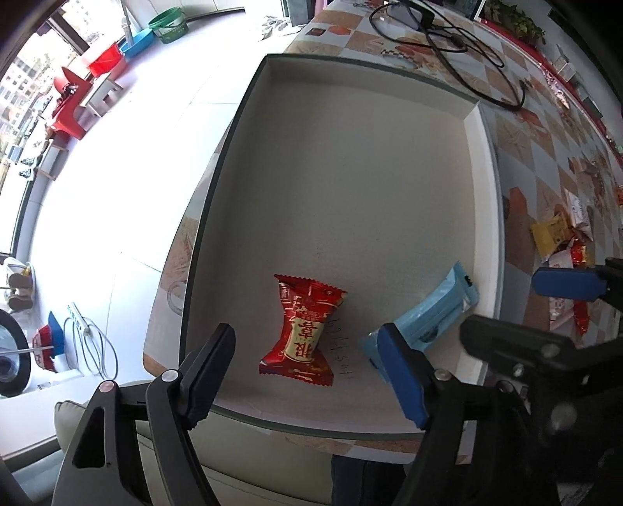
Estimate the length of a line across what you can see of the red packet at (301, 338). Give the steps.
Actual size ≈ 6.4 cm
Endpoints: (295, 378), (312, 279)
Apparent size = √((312 − 295)² + (378 − 279)²) = 100 px
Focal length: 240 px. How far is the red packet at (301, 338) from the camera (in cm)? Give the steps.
Distance = focal length × actual size ÷ apparent size = 240 × 6.4 ÷ 100 = 15.4 cm
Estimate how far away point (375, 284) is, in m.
0.169
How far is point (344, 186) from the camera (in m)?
0.177
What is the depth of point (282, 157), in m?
0.181
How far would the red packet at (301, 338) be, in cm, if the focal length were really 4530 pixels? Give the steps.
Distance = focal length × actual size ÷ apparent size = 4530 × 6.4 ÷ 100 = 289.9 cm
